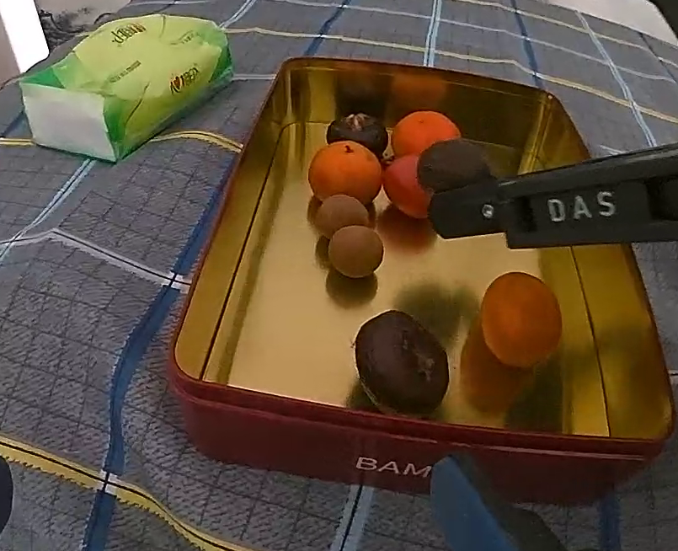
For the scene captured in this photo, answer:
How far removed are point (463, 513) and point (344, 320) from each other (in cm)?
13.8

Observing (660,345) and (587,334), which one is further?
(587,334)

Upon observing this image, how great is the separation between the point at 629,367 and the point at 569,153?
5.44 inches

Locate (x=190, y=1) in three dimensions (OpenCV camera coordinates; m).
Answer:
(-0.162, -0.337, 0.548)

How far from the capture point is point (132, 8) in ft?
1.798

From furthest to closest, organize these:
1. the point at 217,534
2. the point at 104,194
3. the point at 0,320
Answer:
the point at 104,194
the point at 0,320
the point at 217,534

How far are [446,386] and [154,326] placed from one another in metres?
0.124

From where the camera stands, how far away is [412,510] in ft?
0.558

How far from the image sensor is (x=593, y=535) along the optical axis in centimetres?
16.5

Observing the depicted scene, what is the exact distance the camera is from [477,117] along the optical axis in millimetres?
322

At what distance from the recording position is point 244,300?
9.02 inches

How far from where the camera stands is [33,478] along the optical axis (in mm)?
168

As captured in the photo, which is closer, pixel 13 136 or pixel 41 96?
pixel 41 96

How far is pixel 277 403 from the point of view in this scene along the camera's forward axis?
0.474 ft

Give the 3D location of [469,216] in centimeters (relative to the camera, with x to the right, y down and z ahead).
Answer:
(5.1, -2.3, 19.4)

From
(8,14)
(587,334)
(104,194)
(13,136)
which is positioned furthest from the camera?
(8,14)

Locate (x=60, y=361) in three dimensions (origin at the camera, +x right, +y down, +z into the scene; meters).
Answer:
(-0.116, 0.036, 0.193)

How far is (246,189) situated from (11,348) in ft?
0.428

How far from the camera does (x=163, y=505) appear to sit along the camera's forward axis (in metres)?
0.168

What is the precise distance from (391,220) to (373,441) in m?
0.150

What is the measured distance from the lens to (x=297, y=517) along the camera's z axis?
0.165 metres

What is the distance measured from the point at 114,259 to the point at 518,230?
186 mm

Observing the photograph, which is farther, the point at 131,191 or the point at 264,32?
the point at 264,32
